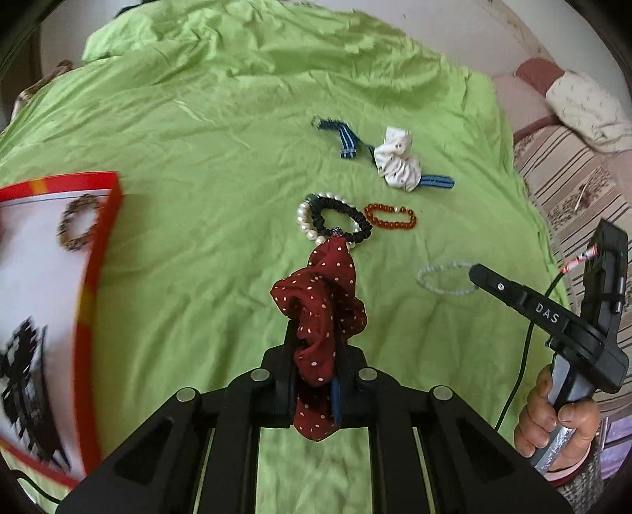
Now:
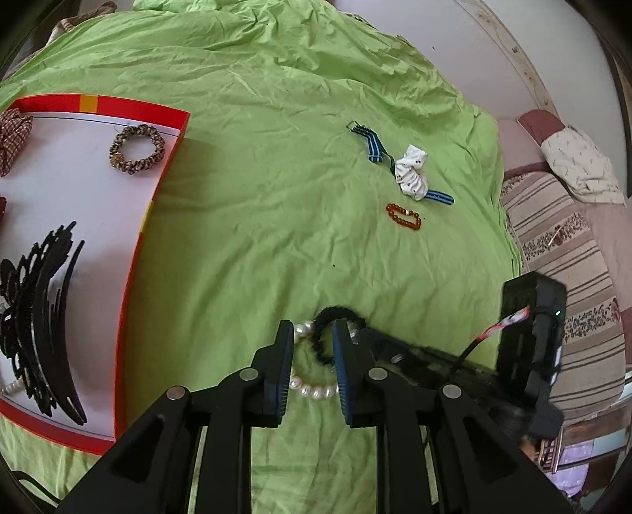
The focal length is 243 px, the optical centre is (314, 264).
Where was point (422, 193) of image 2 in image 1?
[414, 182]
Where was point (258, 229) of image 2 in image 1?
[195, 283]
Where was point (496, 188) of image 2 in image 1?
[508, 154]
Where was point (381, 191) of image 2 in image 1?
[358, 193]
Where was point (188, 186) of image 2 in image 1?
[126, 250]
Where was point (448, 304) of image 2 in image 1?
[458, 315]
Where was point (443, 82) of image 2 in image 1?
[421, 48]
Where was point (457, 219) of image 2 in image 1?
[465, 201]
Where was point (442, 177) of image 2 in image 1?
[441, 154]
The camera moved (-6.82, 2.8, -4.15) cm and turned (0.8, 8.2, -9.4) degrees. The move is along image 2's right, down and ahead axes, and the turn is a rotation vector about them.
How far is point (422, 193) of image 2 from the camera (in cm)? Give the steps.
Match in image 1: (414, 182)
Lens distortion: too large to triangulate
Depth ~ 35.6 cm
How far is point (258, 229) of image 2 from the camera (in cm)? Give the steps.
Match in image 1: (195, 283)
Lens distortion: too large to triangulate
Depth ~ 19.2 cm
